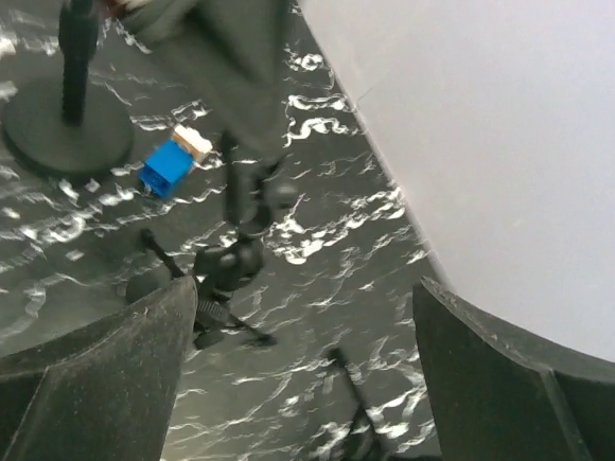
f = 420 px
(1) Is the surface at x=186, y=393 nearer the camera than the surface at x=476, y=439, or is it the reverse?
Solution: The surface at x=476, y=439
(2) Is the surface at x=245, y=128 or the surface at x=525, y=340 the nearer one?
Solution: The surface at x=525, y=340
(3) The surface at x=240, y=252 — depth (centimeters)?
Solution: 19.8 cm
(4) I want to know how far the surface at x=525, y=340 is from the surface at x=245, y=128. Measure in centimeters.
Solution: 12.8 cm
